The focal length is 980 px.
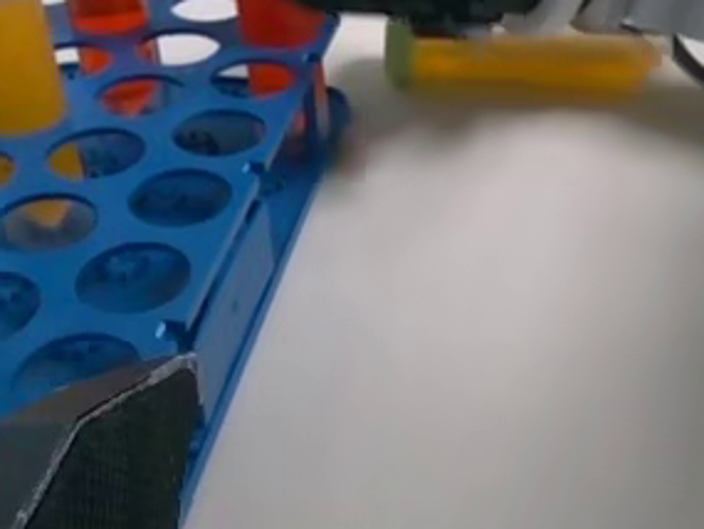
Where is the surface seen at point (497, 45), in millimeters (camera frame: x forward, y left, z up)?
(402, -61, 90)

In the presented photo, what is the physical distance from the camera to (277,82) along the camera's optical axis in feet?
1.116

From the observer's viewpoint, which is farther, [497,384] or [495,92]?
[495,92]

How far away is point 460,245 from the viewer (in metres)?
0.327

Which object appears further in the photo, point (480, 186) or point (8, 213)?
point (480, 186)

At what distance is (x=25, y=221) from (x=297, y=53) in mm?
113

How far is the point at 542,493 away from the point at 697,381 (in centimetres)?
6.4

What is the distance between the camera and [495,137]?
1.244 ft

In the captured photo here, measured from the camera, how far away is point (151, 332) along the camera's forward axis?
228mm

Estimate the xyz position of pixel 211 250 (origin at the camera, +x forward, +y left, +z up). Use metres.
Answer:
(0.251, 0.035, 0.003)

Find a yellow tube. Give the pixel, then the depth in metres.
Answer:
(517,55), 0.402 metres

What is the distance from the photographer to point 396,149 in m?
0.374

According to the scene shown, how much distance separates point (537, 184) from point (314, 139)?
8.2 cm

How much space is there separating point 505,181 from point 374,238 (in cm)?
5.8

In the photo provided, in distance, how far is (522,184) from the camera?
1.165ft

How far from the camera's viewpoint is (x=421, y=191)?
35.3cm

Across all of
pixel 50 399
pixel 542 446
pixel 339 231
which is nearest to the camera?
pixel 50 399

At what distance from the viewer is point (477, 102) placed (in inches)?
15.71
